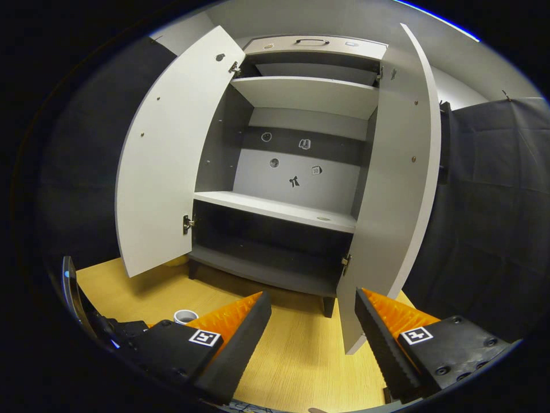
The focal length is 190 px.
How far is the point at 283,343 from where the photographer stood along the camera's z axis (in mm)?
367

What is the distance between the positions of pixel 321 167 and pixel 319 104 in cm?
27.7

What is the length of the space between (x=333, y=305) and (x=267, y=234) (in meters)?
0.407

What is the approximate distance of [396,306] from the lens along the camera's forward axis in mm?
86

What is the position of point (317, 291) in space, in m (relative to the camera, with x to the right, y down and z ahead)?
(0.117, 0.286, 0.478)

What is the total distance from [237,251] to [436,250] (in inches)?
42.25

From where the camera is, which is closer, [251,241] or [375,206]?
[375,206]

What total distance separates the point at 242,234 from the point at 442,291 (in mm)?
1140

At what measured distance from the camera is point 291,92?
1.679 ft

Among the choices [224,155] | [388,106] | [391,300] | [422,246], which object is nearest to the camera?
[391,300]

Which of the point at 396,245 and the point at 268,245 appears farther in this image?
the point at 268,245

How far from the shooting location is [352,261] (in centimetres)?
37.4

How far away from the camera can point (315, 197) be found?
0.663 metres

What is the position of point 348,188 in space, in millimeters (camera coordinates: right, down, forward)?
(267, -77, 625)

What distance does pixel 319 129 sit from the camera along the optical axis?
0.624m

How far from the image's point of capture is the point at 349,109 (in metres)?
0.531

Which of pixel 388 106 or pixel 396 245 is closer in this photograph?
pixel 396 245

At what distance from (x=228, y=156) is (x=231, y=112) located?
7.38 inches

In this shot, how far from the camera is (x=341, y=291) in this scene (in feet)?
1.306

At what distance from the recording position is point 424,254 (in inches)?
31.44

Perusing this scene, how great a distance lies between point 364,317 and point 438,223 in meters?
1.106

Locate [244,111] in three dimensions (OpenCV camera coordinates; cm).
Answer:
(-14.0, -42.5, 63.4)

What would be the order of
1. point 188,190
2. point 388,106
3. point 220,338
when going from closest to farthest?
1. point 220,338
2. point 388,106
3. point 188,190
